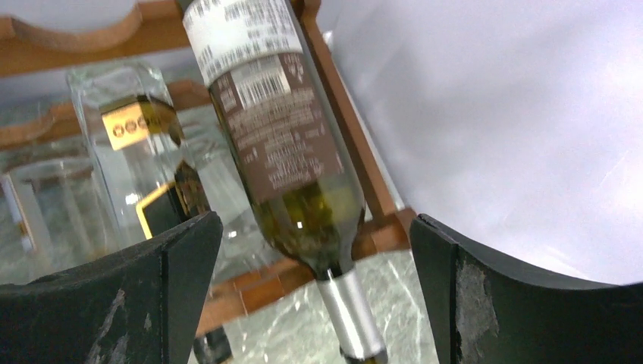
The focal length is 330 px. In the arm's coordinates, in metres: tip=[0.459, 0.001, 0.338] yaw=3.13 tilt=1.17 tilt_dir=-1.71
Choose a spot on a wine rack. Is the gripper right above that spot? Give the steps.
Wine rack: at (41, 49)
Where the gripper would land: (293, 234)
Offset right in the picture ~ -0.163 m
Offset up in the picture ~ 0.115 m
Picture right, in the arm's axes = (cos(yaw), sin(yaw)) = (cos(3.13), sin(3.13)) = (-1.000, 0.012)
Picture up, in the arm's axes = (-sin(yaw), cos(yaw)) = (-0.012, -1.000)
Move = offset right * picture right + offset up * picture up = -0.163 * (-1.000, 0.012) + 0.115 * (-0.012, -1.000) = (0.162, -0.117) m
Target = tip + move = (0.459, 0.001) + (0.162, -0.117) = (0.621, -0.116) m
Length of the move = sqrt(0.162**2 + (-0.117)**2) = 0.200 m
Lined up (within 0.02 m)? 0.200 >= 0.02, so no
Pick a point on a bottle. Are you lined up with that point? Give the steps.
Bottle: at (304, 193)
Where the gripper would land: (293, 234)
Offset right in the picture ~ 0.004 m
Offset up in the picture ~ 0.022 m
Picture right, in the arm's axes = (cos(yaw), sin(yaw)) = (cos(3.13), sin(3.13)) = (-1.000, 0.012)
Picture up, in the arm's axes = (-sin(yaw), cos(yaw)) = (-0.012, -1.000)
Move = offset right * picture right + offset up * picture up = 0.004 * (-1.000, 0.012) + 0.022 * (-0.012, -1.000) = (-0.004, -0.022) m
Target = tip + move = (0.459, 0.001) + (-0.004, -0.022) = (0.455, -0.021) m
Length of the move = sqrt((-0.004)**2 + (-0.022)**2) = 0.022 m
Lined up (within 0.02 m)? 0.022 >= 0.02, so no
